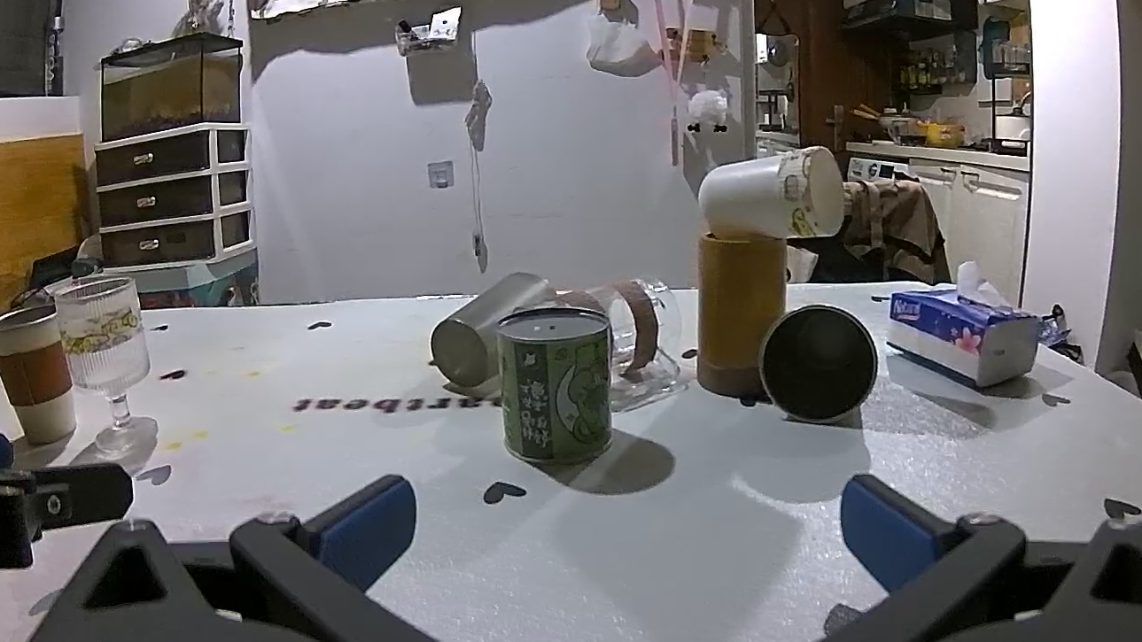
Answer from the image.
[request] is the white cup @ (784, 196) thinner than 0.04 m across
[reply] No.
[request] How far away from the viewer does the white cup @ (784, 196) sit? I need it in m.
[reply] 0.43 m.
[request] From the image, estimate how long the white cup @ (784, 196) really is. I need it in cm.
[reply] 10 cm.
